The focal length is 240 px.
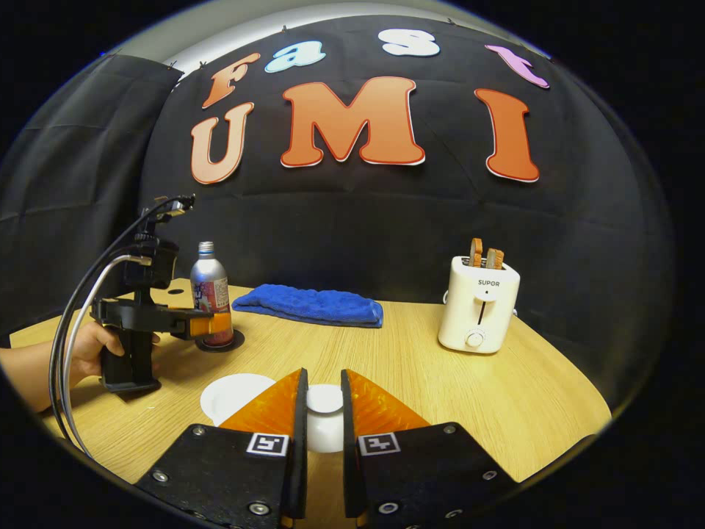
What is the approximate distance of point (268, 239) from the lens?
0.626m

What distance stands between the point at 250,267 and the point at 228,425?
646 millimetres

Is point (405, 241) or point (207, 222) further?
point (207, 222)

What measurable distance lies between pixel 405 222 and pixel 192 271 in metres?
0.452

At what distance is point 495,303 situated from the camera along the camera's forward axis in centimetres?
31.2

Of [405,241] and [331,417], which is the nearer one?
[331,417]

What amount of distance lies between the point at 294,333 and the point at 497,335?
0.372 meters

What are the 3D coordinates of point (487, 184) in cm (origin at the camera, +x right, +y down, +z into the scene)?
(31.6, -20.4, 44.7)

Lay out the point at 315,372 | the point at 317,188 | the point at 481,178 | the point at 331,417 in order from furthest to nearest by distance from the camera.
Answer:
the point at 317,188, the point at 481,178, the point at 315,372, the point at 331,417

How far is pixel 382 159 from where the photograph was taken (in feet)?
1.632

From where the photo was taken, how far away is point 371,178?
20.47 inches

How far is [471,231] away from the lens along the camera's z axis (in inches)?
19.60

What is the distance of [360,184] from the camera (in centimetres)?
53.2

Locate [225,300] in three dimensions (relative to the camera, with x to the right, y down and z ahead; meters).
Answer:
(-0.199, 0.064, 0.330)

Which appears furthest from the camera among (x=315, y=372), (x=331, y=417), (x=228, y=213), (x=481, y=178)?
(x=228, y=213)

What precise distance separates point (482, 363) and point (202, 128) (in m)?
1.073

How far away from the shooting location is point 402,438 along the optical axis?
0.213 feet

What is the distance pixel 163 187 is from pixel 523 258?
1.222 m

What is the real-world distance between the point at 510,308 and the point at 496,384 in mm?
133

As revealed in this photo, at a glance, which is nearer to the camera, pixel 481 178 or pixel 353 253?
pixel 481 178

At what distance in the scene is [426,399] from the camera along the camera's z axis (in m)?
0.246

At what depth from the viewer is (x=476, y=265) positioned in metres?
0.386

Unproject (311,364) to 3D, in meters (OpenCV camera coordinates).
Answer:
(-0.059, 0.174, 0.328)
